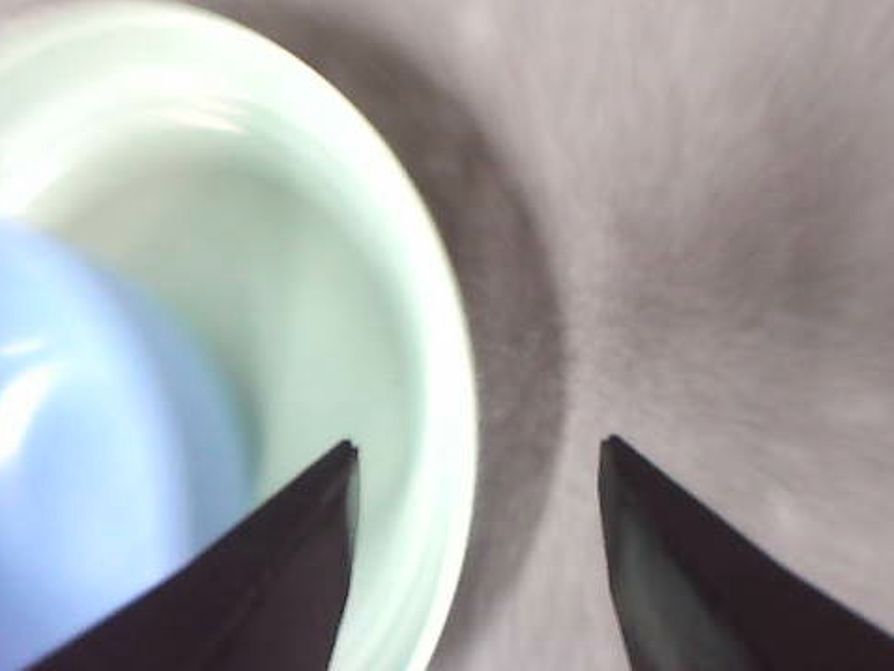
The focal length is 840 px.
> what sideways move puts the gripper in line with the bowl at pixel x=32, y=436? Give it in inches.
4.6 left
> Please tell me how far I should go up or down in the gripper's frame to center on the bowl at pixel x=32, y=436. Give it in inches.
2.0 down
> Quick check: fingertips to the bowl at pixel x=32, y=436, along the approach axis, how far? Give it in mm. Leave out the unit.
86
